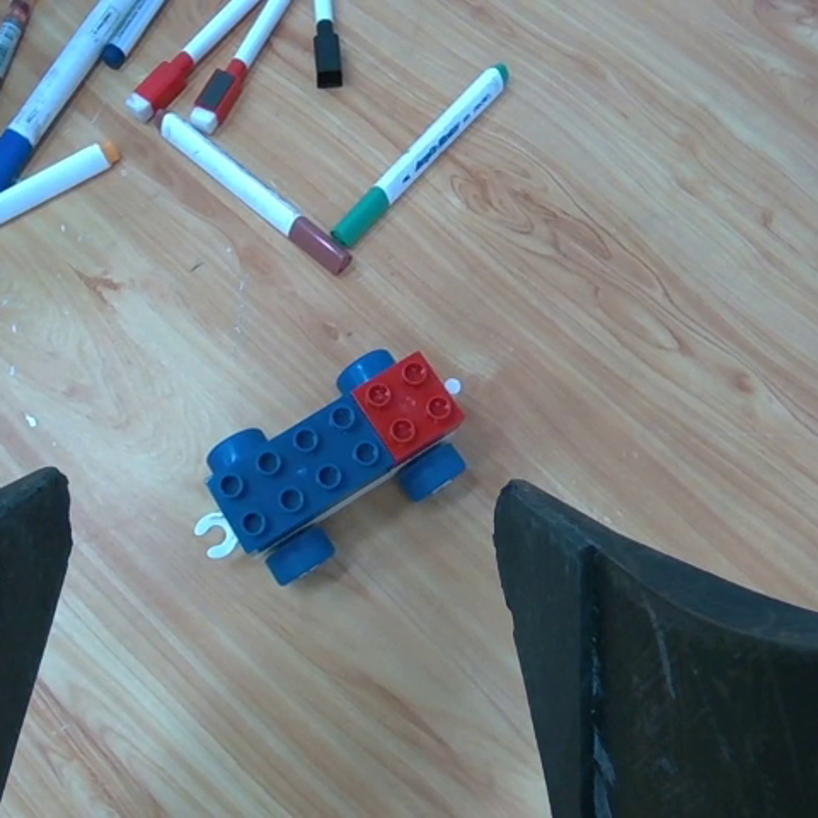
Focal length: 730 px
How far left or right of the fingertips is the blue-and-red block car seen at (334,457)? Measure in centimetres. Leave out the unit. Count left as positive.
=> -1.5
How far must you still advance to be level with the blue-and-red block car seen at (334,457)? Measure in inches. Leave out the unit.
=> 3.0
